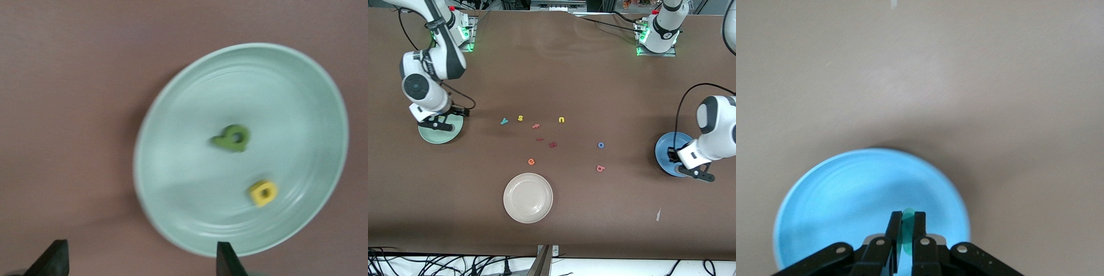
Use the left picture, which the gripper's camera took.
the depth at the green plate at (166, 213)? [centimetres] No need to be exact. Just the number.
24

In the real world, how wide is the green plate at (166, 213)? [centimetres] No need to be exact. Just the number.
20

